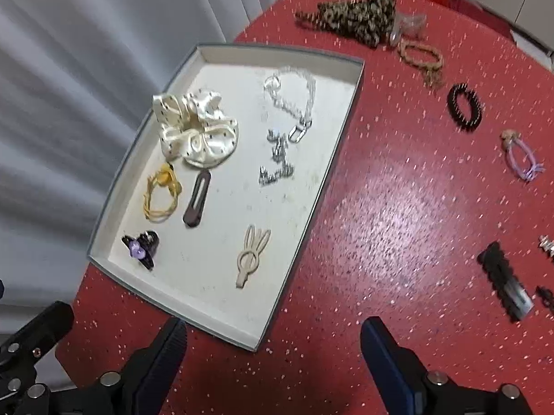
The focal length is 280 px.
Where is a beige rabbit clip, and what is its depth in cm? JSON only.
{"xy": [256, 241], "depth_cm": 25.1}
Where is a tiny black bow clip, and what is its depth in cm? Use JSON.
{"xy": [141, 247], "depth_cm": 25.2}
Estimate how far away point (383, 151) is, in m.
0.244
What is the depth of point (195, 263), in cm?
25.9
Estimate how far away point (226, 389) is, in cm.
23.7
